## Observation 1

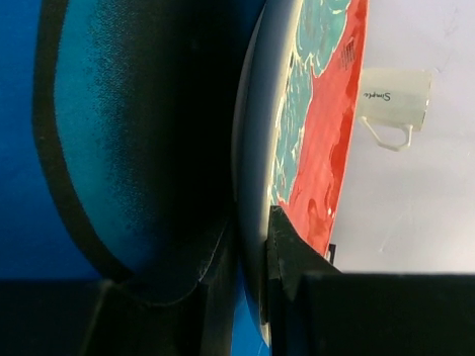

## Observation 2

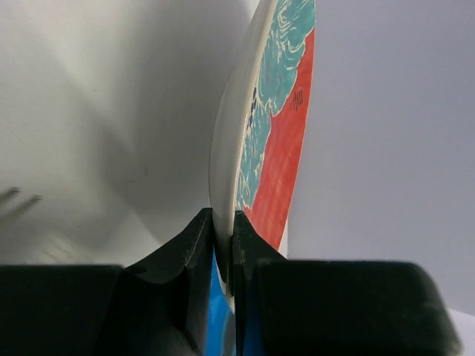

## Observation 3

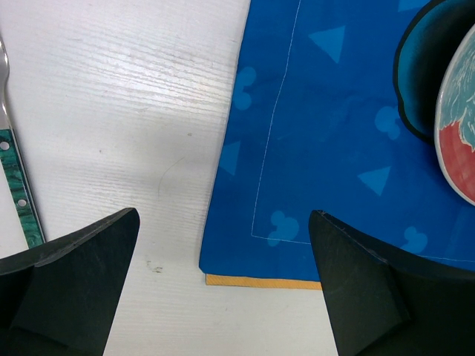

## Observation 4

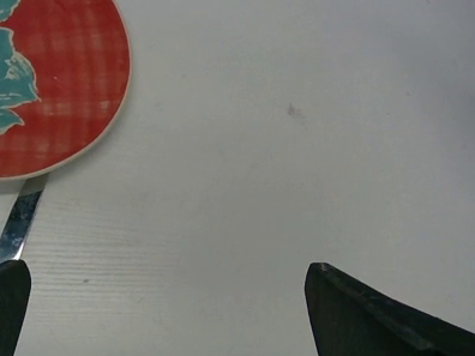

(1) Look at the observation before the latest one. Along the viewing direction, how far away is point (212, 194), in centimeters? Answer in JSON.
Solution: {"value_cm": 26.4}
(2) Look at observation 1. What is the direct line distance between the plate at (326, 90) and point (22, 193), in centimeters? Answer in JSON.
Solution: {"value_cm": 20.2}
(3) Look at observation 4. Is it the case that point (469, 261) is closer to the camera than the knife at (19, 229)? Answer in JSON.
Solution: {"value": false}
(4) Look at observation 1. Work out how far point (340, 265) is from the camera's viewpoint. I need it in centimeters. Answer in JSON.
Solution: {"value_cm": 82.4}
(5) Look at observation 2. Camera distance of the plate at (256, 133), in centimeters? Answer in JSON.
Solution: {"value_cm": 18.7}
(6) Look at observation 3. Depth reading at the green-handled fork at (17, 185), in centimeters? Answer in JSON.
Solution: {"value_cm": 22.4}
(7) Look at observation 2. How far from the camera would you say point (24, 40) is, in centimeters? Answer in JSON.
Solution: {"value_cm": 8.6}
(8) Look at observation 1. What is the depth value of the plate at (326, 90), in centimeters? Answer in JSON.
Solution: {"value_cm": 24.2}
